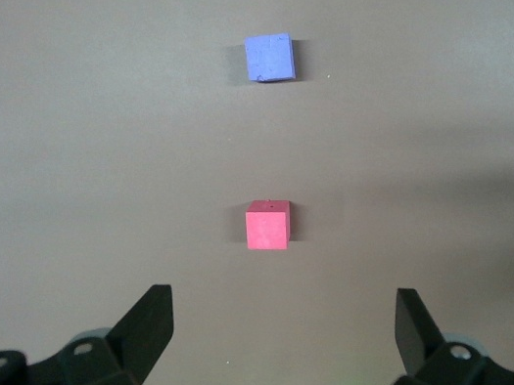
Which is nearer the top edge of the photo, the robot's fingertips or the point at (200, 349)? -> The robot's fingertips
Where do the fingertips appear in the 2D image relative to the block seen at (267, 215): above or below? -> Below
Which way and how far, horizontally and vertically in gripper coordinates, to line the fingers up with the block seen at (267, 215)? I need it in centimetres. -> Left: 5.1 centimetres, then down: 4.5 centimetres
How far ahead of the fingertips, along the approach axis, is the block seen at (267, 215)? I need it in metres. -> About 0.396 metres
